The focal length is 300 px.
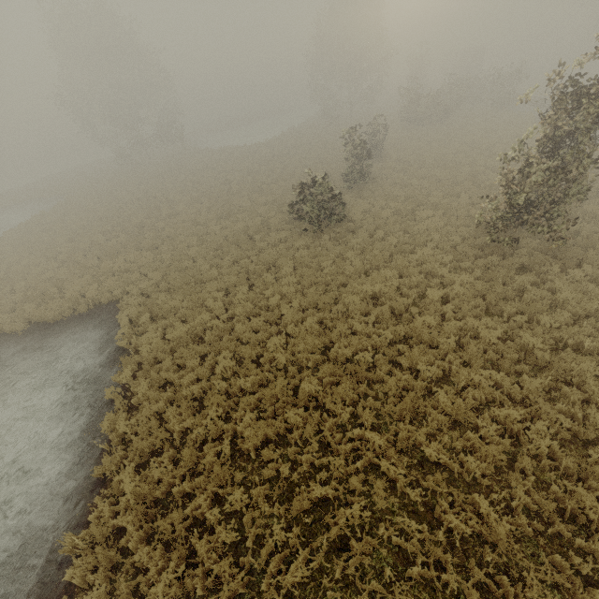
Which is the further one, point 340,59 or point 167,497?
point 340,59

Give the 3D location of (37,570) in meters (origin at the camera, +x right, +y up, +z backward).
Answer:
(-5.68, -5.88, -6.50)

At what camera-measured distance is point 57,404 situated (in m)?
10.3

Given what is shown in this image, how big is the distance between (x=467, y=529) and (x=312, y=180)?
1493 cm

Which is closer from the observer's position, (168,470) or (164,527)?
(164,527)

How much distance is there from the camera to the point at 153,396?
9219 mm

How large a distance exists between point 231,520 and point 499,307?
975cm

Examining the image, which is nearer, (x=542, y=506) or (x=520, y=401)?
(x=542, y=506)

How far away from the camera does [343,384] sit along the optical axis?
27.6ft

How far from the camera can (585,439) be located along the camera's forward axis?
21.9 feet

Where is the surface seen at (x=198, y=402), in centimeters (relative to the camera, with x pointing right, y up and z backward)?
(-308, -316, -916)

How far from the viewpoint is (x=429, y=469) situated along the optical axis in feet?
22.0

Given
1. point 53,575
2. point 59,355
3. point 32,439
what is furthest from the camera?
point 59,355

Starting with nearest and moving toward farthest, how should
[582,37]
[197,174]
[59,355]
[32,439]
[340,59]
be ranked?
[32,439] → [59,355] → [197,174] → [340,59] → [582,37]

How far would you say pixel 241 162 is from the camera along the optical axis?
32719 mm

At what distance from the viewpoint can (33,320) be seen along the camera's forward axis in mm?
14562

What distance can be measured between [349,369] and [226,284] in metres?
7.55

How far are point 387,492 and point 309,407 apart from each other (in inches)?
109

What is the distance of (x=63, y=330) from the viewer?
44.6 ft

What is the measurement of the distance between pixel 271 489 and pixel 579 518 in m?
5.98

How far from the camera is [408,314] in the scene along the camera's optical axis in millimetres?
10383

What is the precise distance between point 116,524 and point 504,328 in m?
11.6
